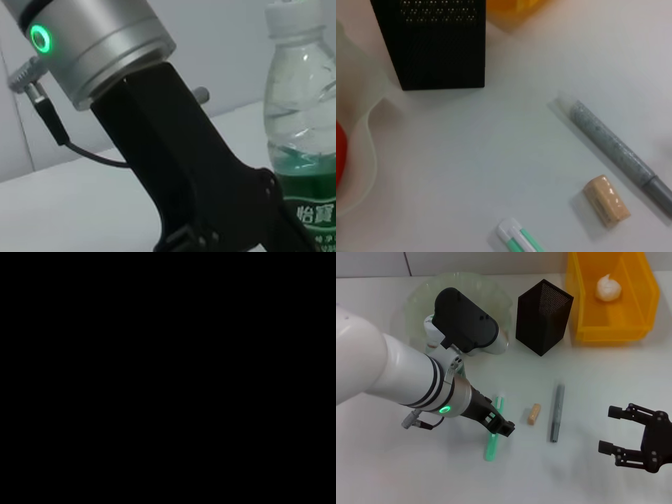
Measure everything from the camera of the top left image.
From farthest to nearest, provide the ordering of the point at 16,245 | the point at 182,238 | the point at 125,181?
the point at 125,181, the point at 16,245, the point at 182,238

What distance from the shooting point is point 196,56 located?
3.158 feet

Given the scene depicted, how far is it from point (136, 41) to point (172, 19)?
0.615m

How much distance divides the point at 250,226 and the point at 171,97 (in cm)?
6.8

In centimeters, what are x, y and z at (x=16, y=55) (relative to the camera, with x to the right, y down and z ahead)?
(-17.5, -8.3, 89.6)

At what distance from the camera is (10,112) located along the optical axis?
90.4 centimetres

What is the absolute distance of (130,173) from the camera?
0.819 meters

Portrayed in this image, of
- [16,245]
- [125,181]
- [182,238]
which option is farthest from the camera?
[125,181]

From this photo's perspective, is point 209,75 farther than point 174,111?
Yes

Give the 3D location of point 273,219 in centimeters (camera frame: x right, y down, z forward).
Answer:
(4.9, 4.3, 34.5)

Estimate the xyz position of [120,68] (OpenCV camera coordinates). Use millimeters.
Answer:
(-21, -25, 330)

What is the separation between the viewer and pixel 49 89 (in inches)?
36.01

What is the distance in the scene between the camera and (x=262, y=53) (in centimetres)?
99.4

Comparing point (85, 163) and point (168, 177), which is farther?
point (85, 163)

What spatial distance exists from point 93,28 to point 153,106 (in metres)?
0.043

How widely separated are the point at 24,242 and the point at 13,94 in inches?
10.55

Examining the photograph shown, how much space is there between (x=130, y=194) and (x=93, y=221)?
0.215 feet

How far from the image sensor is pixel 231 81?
3.238 feet

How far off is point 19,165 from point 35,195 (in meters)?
0.108

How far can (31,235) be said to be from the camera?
0.694 metres

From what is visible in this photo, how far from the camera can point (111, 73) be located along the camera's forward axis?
0.330 metres

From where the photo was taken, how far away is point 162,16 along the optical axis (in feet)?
3.074
